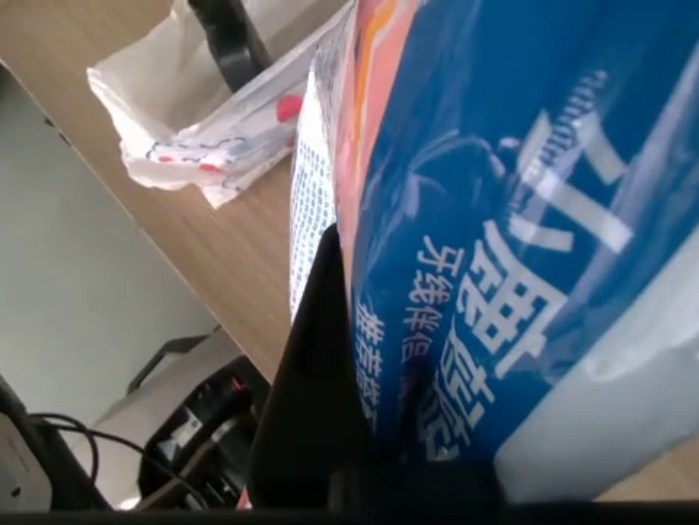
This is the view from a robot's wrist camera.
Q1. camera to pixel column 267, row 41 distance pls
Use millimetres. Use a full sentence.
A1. From the viewpoint of this photo, pixel column 267, row 41 is 471 mm away.

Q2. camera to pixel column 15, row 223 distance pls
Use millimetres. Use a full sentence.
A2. From the viewpoint of this photo, pixel column 15, row 223 is 1481 mm away.

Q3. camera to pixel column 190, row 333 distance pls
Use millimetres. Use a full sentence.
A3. From the viewpoint of this photo, pixel column 190, row 333 is 1250 mm away.

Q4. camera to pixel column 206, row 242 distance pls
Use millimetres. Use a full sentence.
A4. From the viewpoint of this photo, pixel column 206, row 242 is 435 mm away.

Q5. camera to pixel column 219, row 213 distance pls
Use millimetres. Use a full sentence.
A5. From the viewpoint of this photo, pixel column 219, row 213 is 443 mm away.

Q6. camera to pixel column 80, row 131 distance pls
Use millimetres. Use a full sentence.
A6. From the viewpoint of this photo, pixel column 80, row 131 is 508 mm away.

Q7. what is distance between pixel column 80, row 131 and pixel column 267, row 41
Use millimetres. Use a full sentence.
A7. The vector from pixel column 80, row 131 to pixel column 267, row 41 has a length of 227 mm.

